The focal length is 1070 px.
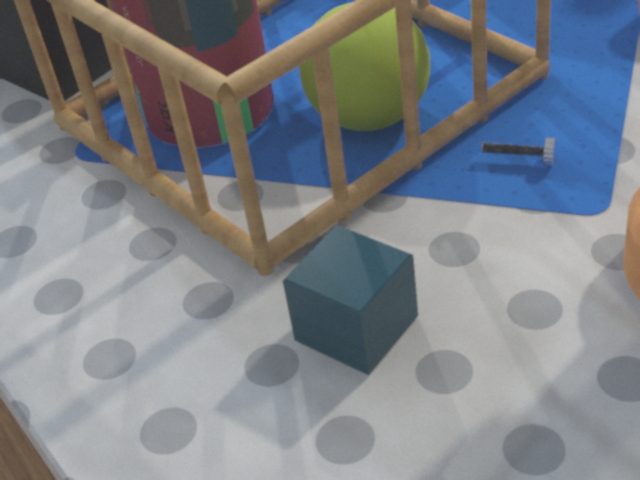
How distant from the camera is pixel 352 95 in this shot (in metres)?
0.540

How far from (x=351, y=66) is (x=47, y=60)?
172 mm

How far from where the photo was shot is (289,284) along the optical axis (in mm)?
446

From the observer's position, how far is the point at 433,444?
0.425 meters

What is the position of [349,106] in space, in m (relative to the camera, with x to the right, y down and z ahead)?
(0.015, -0.068, 0.544)

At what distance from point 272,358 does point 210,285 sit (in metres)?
0.058

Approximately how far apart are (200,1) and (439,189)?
0.150 m

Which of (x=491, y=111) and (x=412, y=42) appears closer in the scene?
(x=412, y=42)

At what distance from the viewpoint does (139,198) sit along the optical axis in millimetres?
561

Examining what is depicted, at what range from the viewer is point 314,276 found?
44.6cm

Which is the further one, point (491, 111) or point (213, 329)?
point (491, 111)

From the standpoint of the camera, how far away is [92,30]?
63.2 cm

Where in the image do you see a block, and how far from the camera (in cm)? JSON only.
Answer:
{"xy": [352, 298], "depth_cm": 43.4}

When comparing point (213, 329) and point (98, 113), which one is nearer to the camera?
point (213, 329)

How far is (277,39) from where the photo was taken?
658 millimetres

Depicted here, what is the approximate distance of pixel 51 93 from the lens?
596 mm

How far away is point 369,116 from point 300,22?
0.146 metres

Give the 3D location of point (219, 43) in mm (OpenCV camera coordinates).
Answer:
(-51, -99, 540)
